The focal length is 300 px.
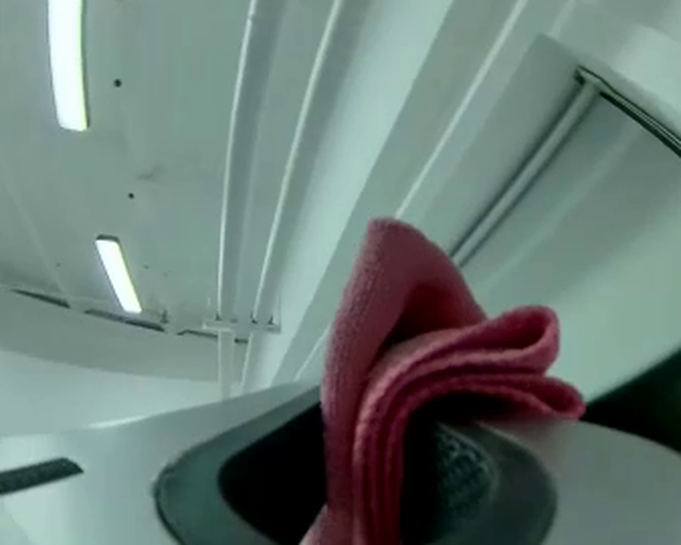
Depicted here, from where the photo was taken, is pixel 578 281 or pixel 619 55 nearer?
pixel 619 55

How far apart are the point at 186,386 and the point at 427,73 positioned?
14.405ft

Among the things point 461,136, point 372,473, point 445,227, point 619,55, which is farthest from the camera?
point 445,227

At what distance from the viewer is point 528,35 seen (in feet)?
1.498

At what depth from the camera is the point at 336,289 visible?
1482mm

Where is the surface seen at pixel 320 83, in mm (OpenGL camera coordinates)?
(-57, 481, -691)

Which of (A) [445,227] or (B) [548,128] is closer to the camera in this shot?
(B) [548,128]

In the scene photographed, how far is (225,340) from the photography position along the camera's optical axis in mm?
2230

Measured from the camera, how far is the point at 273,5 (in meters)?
0.520

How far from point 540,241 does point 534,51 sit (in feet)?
1.465

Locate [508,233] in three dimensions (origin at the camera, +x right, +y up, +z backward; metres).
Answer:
(0.465, 0.102, -0.772)

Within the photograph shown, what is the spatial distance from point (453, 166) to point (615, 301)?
48.7 cm

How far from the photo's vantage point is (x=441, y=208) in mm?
833

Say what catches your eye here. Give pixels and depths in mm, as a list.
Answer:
- cloth (409, 390): 84 mm

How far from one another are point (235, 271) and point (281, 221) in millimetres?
417

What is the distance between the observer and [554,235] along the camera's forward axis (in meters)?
0.632

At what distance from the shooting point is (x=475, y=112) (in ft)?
2.054

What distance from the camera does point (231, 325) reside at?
170.7 cm
